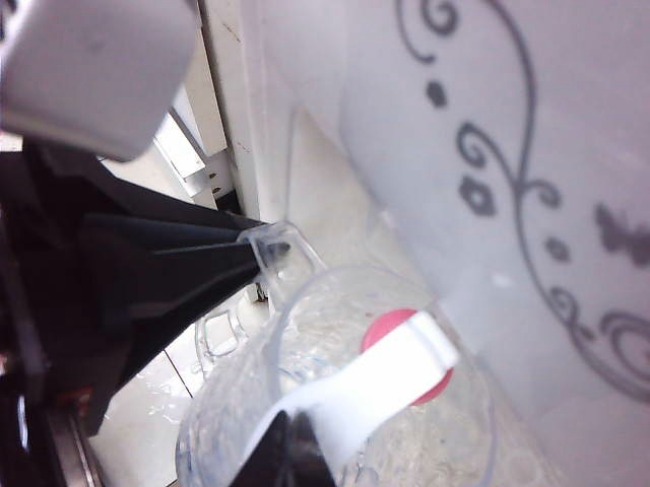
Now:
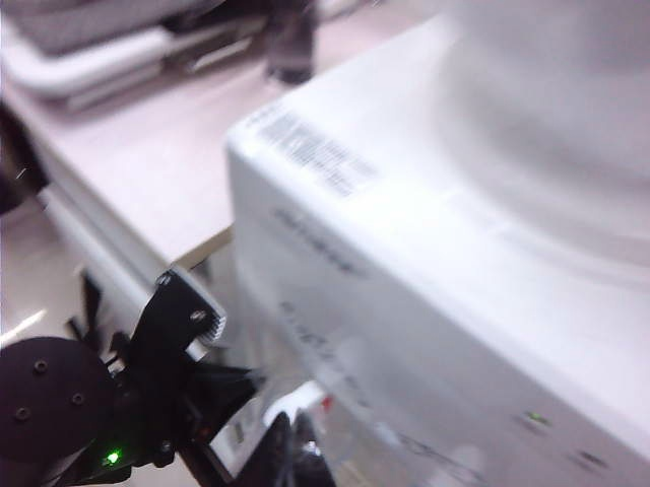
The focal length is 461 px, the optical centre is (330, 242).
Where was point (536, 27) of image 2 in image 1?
out of view
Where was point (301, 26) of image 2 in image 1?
out of view
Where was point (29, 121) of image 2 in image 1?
out of view
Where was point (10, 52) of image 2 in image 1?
out of view
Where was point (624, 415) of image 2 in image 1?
out of view
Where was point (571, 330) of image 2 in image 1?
out of view
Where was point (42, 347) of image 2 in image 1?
moved
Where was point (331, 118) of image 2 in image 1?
out of view
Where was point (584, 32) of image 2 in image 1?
out of view
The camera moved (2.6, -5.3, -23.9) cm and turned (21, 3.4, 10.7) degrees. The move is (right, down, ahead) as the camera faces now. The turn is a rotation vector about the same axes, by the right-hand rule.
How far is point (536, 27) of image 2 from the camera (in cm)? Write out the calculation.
Match in image 1: out of view, so can't triangulate
Depth ≈ 13.9 cm
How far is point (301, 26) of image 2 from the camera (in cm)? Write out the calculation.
Match in image 1: out of view, so can't triangulate
Depth ≈ 61.0 cm
